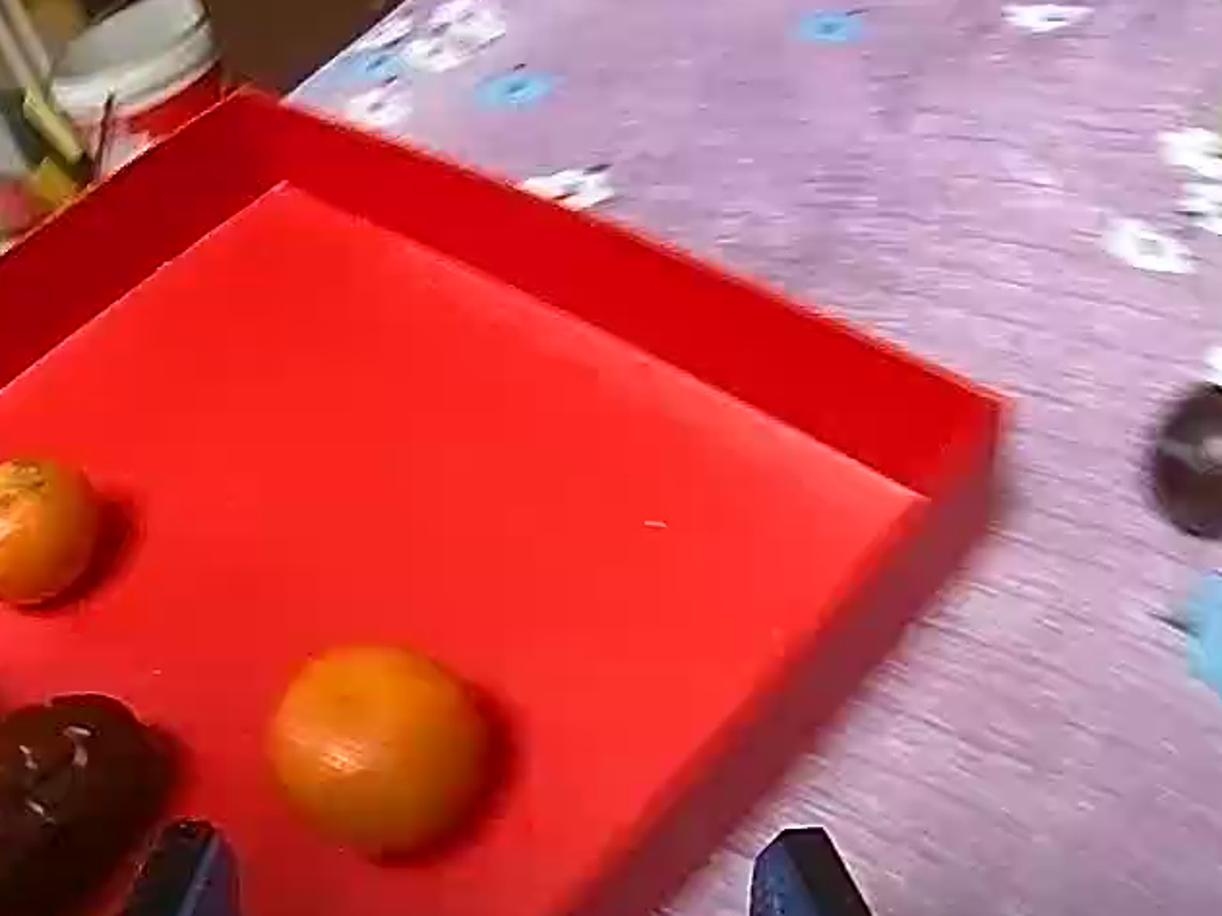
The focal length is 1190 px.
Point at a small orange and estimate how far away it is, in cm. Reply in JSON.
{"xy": [26, 519], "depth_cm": 23.7}
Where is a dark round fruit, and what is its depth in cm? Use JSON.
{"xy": [1209, 450], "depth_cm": 18.4}
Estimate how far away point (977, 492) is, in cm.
19.0
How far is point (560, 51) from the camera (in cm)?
38.0
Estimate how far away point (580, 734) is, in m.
0.202
